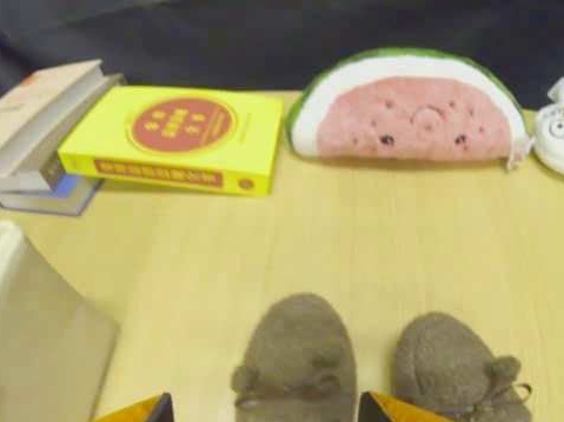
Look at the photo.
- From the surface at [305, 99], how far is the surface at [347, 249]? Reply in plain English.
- Approximately 8.5 in.
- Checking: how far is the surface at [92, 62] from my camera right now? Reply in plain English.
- Maybe 21.7 in.
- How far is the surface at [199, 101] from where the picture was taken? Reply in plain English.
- About 20.0 in.
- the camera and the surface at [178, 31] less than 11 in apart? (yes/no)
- no
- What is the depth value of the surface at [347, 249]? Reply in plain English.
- About 14.8 in.
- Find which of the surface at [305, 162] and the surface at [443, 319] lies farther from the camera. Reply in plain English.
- The surface at [305, 162], I'd say.
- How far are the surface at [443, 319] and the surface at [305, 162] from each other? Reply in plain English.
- About 11.7 in, straight-line.
